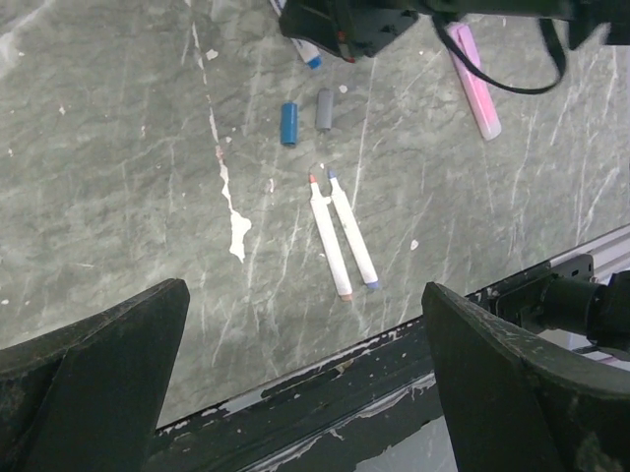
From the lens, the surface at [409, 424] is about 41.9 cm away.
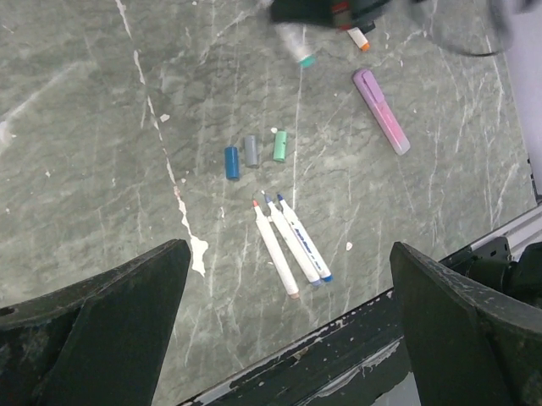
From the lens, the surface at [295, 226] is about 39.2 cm away.
